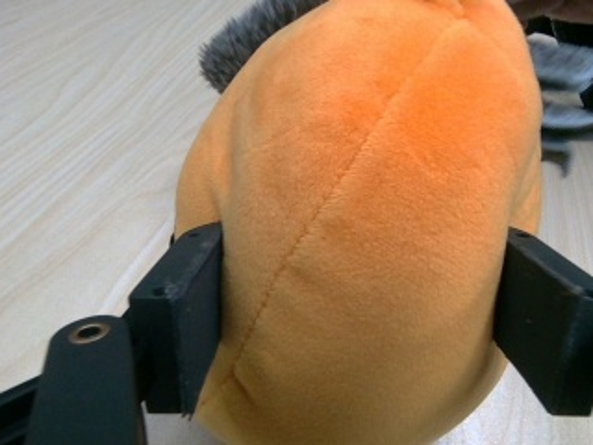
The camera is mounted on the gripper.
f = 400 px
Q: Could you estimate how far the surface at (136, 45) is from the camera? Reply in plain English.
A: Around 34.2 cm.
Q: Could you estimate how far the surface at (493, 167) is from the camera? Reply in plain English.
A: Around 7.3 cm.
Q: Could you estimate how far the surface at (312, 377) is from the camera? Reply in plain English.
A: Around 7.5 cm.
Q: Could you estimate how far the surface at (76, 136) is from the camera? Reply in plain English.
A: Around 25.4 cm.
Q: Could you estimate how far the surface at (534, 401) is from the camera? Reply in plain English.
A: Around 14.6 cm.
